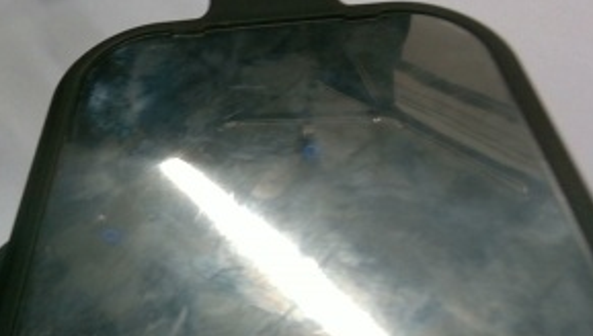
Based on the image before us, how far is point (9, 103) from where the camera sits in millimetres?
189

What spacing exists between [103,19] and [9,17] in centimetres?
5.5

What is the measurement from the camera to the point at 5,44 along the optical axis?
0.215m

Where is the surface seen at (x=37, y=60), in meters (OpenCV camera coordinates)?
(-0.125, -0.052, 0.207)

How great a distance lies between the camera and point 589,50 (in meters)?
0.204

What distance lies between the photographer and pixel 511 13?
221mm

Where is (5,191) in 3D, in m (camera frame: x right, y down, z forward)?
(-0.112, 0.009, 0.160)

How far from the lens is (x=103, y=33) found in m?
0.218

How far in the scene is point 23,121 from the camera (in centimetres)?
18.2

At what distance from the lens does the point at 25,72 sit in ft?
0.661

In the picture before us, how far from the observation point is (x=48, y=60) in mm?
207

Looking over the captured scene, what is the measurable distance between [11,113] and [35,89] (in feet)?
0.053

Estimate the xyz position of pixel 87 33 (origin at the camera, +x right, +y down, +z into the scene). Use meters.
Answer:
(-0.105, -0.068, 0.219)

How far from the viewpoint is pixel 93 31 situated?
0.219 m
